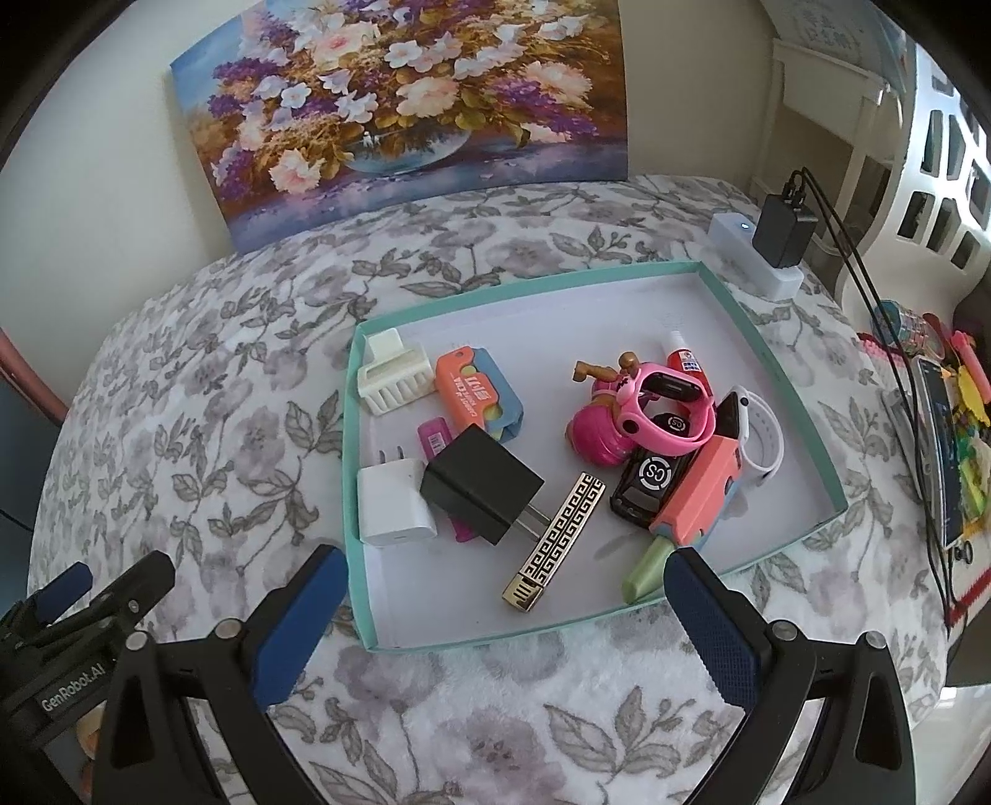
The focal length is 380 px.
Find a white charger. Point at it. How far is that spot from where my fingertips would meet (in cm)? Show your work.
Where the fingertips would meet: at (505, 541), depth ≈ 12.9 cm
White charger: at (396, 501), depth ≈ 20.1 cm
Forward = object depth - fingertip depth = 20.1 - 12.9 = 7.2 cm
Right of the fingertips ≈ -5.9 cm
Down from the fingertips ≈ -0.1 cm
Total distance = √(forward² + right² + down²) = √(7.2² + (-5.9)² + (-0.1)²) = 9.3 cm
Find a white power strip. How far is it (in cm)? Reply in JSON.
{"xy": [755, 259], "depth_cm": 28.2}
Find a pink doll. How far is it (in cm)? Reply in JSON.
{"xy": [598, 434], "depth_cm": 19.7}
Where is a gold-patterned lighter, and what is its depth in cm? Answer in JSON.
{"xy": [555, 538], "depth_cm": 18.8}
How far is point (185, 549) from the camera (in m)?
0.229
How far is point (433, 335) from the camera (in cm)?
29.2
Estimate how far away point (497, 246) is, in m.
0.348
